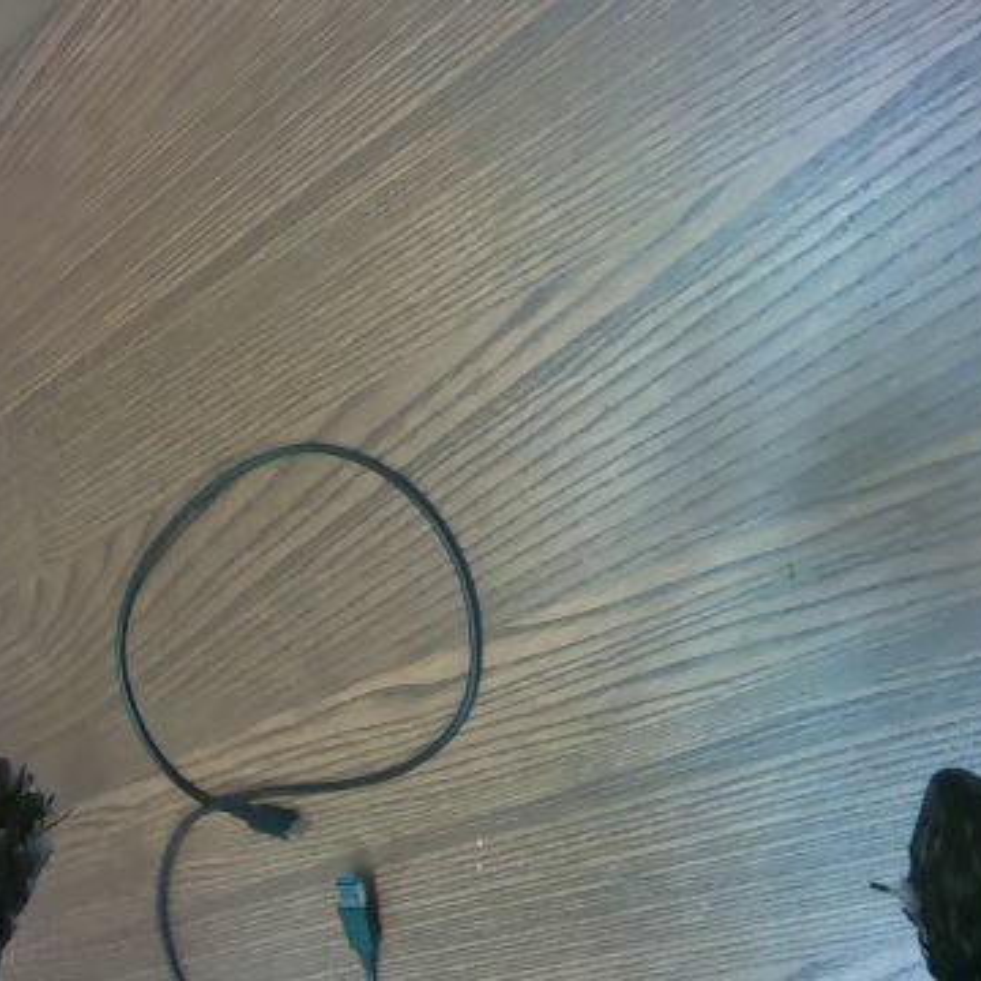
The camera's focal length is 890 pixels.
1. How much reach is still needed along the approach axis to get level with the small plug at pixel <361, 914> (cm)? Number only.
22
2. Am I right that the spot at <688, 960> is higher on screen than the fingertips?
no
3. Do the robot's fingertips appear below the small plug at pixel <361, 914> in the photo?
no
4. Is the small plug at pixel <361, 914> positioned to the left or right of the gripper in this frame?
left
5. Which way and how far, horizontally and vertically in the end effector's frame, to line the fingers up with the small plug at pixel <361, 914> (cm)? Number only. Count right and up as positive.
-6, -28
